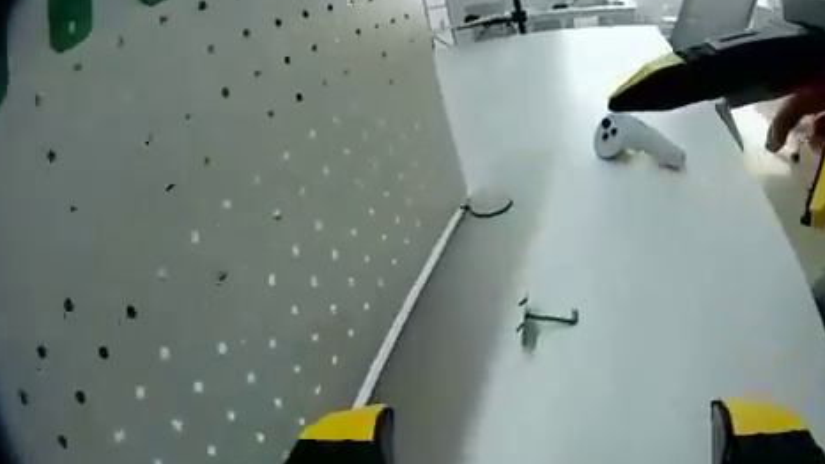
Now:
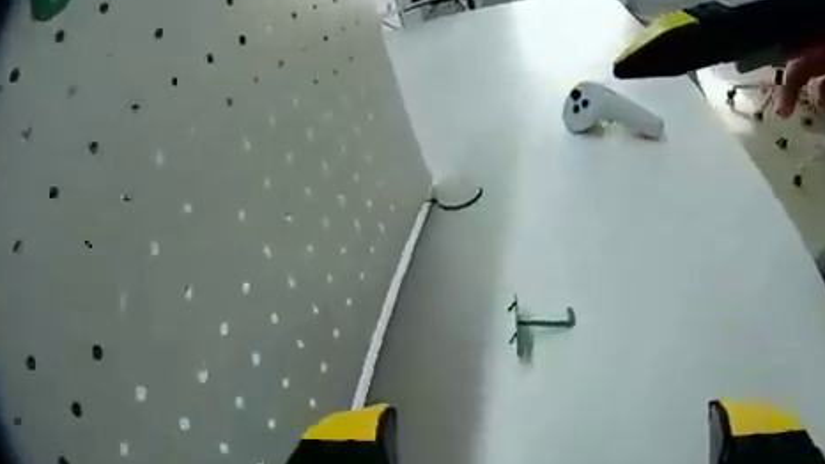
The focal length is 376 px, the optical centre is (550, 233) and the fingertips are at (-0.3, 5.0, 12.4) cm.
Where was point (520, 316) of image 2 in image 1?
[528, 310]
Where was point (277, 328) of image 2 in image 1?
[295, 320]
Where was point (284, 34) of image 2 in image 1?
[346, 48]
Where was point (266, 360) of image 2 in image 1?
[282, 346]
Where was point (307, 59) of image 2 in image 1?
[364, 71]
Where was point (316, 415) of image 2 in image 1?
[317, 410]
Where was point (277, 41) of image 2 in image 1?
[339, 54]
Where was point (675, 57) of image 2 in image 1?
[666, 94]
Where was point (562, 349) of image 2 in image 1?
[565, 345]
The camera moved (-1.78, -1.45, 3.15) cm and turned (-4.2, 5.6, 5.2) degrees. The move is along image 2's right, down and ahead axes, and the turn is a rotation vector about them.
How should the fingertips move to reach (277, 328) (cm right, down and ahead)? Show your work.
Same point in image 1: (295, 320)
Lens distortion: too large to triangulate
Estimated depth ≈ 15.8 cm
Right of the camera ≈ -14.7 cm
Down from the camera ≈ 5.1 cm
From the fingertips = (right, down, depth) - fingertips = (-14.7, 5.1, 15.8) - (-0.3, 5.0, 12.4) = (-14.4, 0.1, 3.4) cm
If I closed now, would that point be between the fingertips? no
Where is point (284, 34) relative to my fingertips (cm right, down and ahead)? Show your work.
Same point in image 1: (346, 48)
Lens distortion: too large to triangulate
Estimated depth ≈ 15.9 cm
Right of the camera ≈ -16.0 cm
Down from the camera ≈ -12.0 cm
From the fingertips = (right, down, depth) - fingertips = (-16.0, -12.0, 15.9) - (-0.3, 5.0, 12.4) = (-15.7, -17.0, 3.5) cm
If I closed now, would that point be between the fingertips? no
